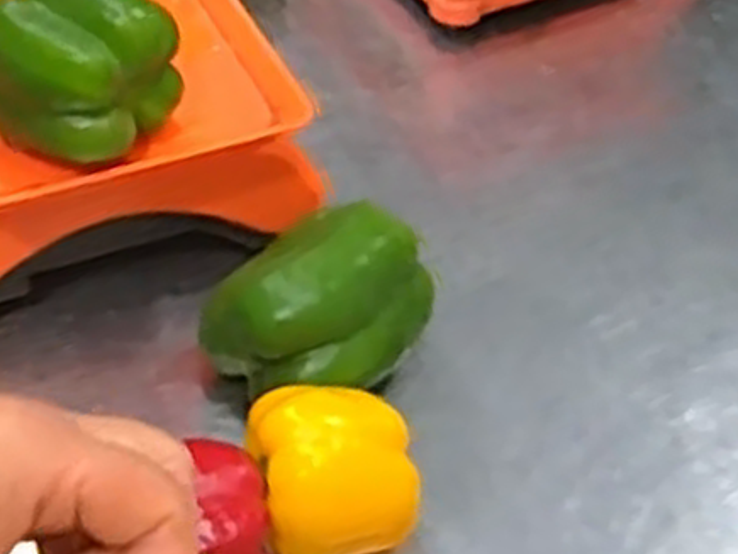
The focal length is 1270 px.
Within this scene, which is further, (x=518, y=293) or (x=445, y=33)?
(x=445, y=33)

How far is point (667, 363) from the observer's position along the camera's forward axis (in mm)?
732

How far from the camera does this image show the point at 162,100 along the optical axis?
25.18 inches

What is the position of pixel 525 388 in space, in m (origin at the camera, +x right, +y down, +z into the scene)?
(0.085, 0.061, 0.714)

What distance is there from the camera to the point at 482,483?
66.7 cm

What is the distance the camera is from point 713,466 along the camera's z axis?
0.68 m

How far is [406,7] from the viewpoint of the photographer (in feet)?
3.27

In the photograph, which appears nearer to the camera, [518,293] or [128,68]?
[128,68]

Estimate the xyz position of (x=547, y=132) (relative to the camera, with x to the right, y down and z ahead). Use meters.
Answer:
(0.123, -0.101, 0.885)

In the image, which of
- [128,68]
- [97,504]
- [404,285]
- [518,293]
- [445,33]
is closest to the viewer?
[97,504]

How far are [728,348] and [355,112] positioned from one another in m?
0.29

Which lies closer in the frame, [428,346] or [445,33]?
[428,346]

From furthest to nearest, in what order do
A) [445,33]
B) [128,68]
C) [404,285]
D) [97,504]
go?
[445,33], [404,285], [128,68], [97,504]

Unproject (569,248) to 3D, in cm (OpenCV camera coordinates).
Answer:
(12.2, -1.9, 79.3)

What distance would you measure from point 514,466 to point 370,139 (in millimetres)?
274

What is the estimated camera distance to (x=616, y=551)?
0.64 meters

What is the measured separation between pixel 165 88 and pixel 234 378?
0.16 meters

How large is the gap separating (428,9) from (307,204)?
0.28 m

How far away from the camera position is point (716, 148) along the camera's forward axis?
87.0 cm

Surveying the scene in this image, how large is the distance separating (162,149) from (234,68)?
9.2 cm

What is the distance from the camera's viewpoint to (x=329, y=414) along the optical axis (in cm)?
60.1

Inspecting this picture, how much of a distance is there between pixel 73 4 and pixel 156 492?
1.203ft

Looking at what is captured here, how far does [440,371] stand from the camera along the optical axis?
28.27 inches
